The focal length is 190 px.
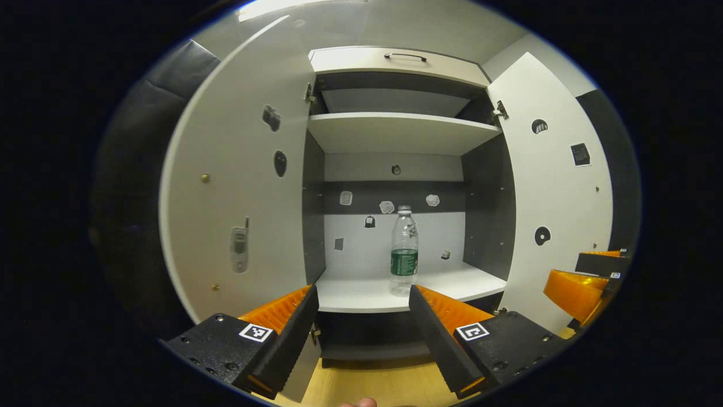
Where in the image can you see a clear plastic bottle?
(403,250)

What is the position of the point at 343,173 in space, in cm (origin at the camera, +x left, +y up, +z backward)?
(5.9, 11.2, -59.7)

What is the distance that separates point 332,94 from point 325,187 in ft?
1.123

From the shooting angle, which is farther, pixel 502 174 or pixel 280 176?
pixel 502 174

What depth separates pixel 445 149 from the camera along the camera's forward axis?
549mm

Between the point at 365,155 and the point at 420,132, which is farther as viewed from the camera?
the point at 365,155

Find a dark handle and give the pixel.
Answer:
[405,56]

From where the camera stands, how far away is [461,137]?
1.430 feet

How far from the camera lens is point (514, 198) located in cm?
32.3

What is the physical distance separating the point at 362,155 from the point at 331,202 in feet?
0.681

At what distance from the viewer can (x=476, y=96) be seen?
0.395 metres

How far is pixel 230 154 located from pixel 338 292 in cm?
38.7

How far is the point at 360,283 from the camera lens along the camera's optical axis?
453mm

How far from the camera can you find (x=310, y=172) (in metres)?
0.427

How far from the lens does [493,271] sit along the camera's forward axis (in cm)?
38.8

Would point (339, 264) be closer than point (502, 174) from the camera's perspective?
No

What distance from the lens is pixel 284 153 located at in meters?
0.257

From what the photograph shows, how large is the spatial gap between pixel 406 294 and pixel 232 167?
413mm

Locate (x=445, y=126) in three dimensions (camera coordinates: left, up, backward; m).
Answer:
(-0.205, 0.217, -0.384)
